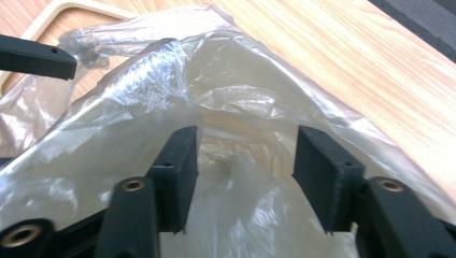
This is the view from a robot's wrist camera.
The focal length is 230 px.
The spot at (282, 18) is zero centimetres above the table.
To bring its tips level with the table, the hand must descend thirteen centimetres.
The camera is twenty-four centimetres above the table.
